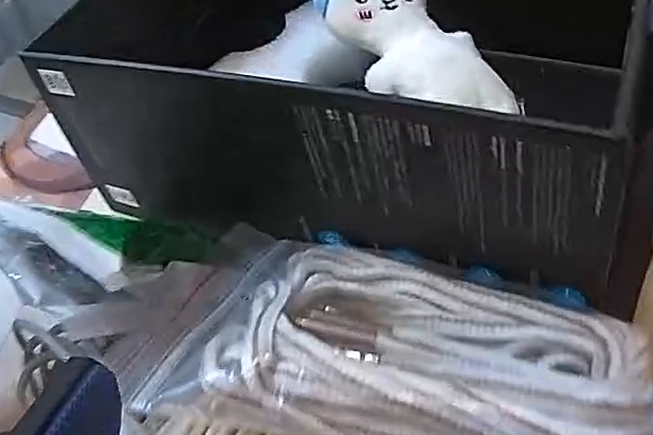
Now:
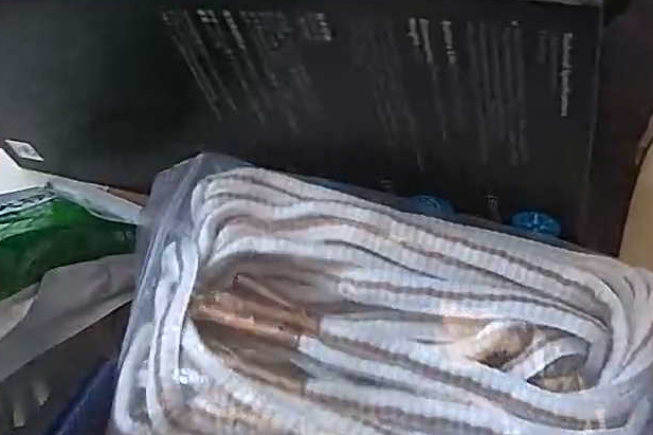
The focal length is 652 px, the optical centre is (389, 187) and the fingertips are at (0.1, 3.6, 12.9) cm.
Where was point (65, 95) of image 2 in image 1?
[170, 153]
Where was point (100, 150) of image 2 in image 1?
[190, 202]
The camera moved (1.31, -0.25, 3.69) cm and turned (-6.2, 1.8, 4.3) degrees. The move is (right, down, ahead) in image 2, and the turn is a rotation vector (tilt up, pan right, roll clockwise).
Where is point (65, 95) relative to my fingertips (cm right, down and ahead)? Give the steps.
Same point in image 1: (170, 153)
Lens distortion: too large to triangulate
Depth ≈ 14.3 cm
Right of the camera ≈ -7.9 cm
Down from the camera ≈ -2.2 cm
From the fingertips = (right, down, depth) - fingertips = (-7.9, -2.2, 14.3) - (0.1, 3.6, 12.9) = (-8.0, -5.8, 1.4) cm
Between the fingers? no
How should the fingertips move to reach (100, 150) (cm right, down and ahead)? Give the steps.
Same point in image 1: (190, 202)
Lens distortion: too large to triangulate
Depth ≈ 16.1 cm
Right of the camera ≈ -7.7 cm
Down from the camera ≈ -1.0 cm
From the fingertips = (right, down, depth) - fingertips = (-7.7, -1.0, 16.1) - (0.1, 3.6, 12.9) = (-7.8, -4.6, 3.2) cm
Between the fingers? no
